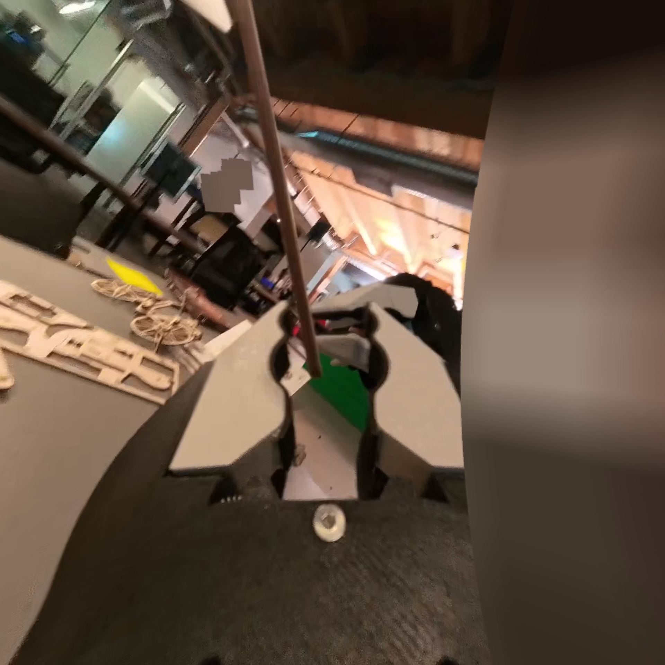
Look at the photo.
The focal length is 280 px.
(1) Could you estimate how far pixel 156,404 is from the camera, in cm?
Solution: It's about 25.5 cm away.
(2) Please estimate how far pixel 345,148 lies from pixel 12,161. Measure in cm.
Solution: Around 297.3 cm.
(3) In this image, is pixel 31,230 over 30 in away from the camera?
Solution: No
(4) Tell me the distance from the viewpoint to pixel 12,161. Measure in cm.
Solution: Approximately 191.4 cm.
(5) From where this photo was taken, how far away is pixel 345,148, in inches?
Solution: About 133.3 in.
